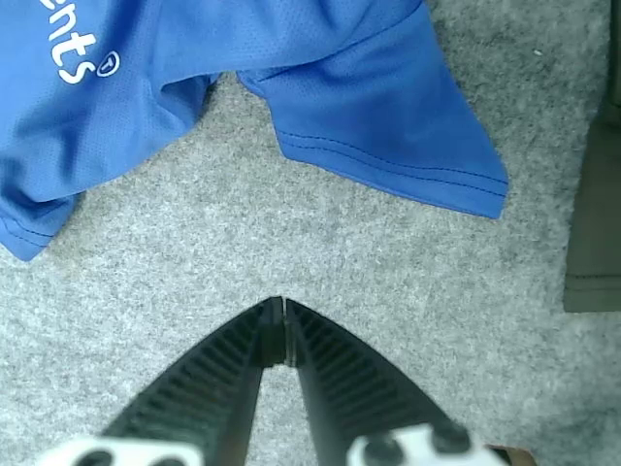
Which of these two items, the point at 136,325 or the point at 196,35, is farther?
the point at 136,325

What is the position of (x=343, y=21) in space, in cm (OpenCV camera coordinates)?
(1.1, -6.8, 14.1)

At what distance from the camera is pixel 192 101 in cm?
18.0

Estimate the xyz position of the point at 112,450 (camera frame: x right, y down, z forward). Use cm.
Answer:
(-3.2, 3.5, 7.1)

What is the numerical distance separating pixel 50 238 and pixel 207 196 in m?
0.075

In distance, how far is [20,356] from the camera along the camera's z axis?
0.244 meters

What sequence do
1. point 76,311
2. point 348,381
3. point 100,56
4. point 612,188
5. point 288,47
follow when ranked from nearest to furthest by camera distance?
point 348,381 → point 288,47 → point 100,56 → point 612,188 → point 76,311

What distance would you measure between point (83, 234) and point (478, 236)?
0.637 feet

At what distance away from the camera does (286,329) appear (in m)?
0.123

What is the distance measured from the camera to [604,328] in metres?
0.218

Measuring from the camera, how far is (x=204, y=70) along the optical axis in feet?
0.489

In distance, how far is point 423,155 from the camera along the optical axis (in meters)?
0.186

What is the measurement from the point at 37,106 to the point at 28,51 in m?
0.021

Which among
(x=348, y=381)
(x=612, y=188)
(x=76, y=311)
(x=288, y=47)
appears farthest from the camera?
(x=76, y=311)

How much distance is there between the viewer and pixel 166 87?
6.43 inches

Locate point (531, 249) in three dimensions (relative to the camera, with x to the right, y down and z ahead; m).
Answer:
(0.106, 0.007, 0.209)

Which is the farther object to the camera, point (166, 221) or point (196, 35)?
point (166, 221)

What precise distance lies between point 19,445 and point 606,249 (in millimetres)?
340

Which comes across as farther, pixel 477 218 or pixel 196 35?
pixel 477 218

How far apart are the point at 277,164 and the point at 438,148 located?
0.235 feet

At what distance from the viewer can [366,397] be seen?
0.297ft

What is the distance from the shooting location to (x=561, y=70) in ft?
0.611

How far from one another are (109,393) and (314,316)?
18.0cm
